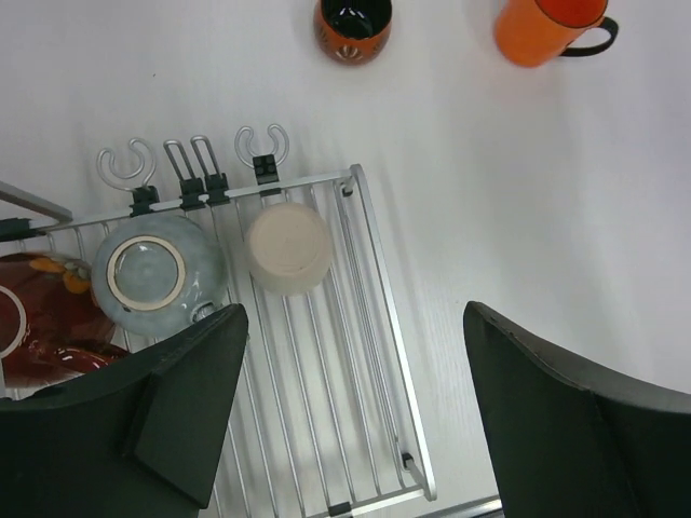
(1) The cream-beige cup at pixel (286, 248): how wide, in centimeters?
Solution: 6.1 centimeters
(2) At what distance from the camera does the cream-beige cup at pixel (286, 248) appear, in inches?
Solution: 11.5 inches
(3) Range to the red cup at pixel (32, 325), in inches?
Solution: 11.4 inches
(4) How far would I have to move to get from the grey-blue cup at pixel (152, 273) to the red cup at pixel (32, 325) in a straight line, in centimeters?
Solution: 8.8 centimeters
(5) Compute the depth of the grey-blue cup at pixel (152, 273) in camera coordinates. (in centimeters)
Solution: 29.7 centimeters
